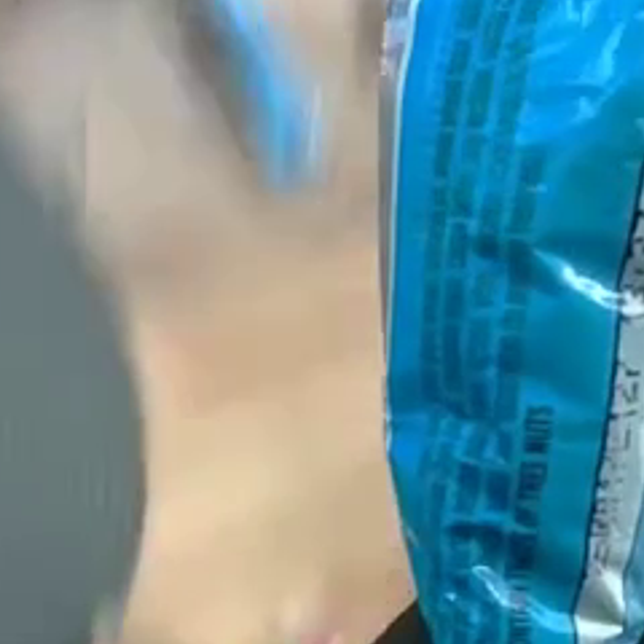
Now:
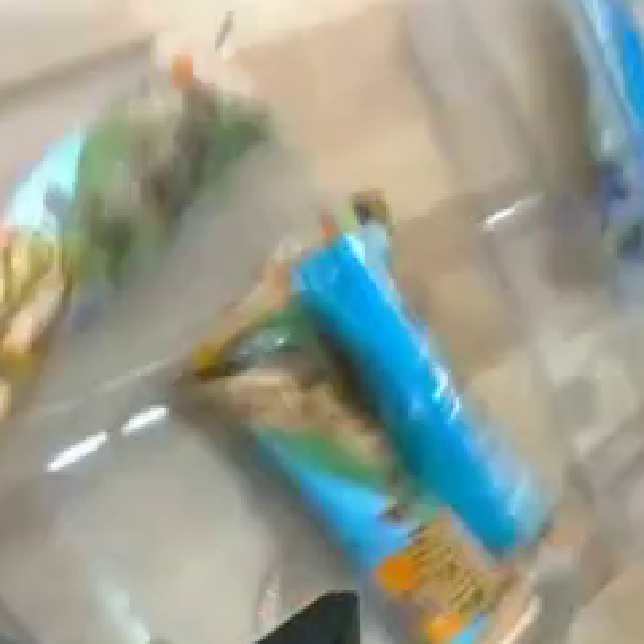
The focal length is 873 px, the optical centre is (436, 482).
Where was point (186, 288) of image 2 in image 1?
out of view
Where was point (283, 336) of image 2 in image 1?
out of view
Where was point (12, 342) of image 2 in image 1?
out of view
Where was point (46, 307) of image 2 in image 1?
out of view
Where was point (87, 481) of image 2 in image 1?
out of view
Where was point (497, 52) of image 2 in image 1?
out of view
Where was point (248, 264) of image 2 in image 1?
out of view
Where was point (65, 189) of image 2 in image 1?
out of view
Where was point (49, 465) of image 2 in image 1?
out of view
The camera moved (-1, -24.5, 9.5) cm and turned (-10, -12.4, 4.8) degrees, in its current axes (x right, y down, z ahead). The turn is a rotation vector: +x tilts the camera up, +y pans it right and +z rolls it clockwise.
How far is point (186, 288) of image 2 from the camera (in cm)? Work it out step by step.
Same point in image 1: out of view, so can't triangulate
Estimated depth: about 26.0 cm
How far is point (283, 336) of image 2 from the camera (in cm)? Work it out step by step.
Same point in image 1: out of view, so can't triangulate
Estimated depth: about 25.3 cm
